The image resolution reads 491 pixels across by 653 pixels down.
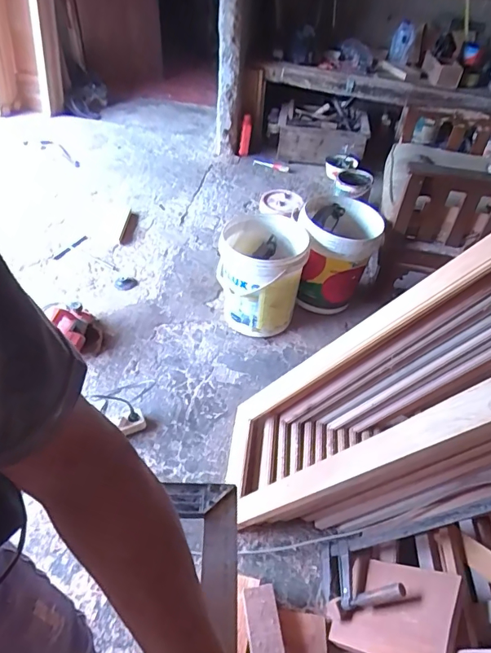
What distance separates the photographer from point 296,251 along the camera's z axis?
166.2 centimetres

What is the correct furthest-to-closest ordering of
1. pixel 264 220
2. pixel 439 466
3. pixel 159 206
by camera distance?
pixel 159 206 → pixel 264 220 → pixel 439 466

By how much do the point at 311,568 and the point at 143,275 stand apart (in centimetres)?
129.4

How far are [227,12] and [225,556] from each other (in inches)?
93.38

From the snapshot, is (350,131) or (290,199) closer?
(290,199)

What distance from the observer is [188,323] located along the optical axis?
1.75 metres

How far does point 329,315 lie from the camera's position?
1812mm

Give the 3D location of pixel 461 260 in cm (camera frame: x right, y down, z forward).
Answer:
(44.6, -13.6, 94.3)

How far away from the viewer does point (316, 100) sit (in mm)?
2480

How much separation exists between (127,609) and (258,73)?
2.41 m

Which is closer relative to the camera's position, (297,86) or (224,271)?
(224,271)

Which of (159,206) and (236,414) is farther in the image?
(159,206)

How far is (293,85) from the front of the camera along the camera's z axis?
2441mm

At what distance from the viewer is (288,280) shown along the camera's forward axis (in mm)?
1531

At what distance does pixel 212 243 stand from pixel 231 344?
60.7cm

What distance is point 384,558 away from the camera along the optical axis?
3.802ft

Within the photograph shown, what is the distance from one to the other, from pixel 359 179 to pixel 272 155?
63.6 centimetres

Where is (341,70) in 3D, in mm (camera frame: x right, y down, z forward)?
(510, -1364, 2424)

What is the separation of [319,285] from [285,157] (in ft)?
4.15

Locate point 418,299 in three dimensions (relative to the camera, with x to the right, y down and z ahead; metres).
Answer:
(0.390, -0.061, 1.025)

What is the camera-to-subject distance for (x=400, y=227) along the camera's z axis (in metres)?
1.68

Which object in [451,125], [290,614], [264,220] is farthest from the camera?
[451,125]

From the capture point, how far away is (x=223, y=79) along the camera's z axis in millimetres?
2285
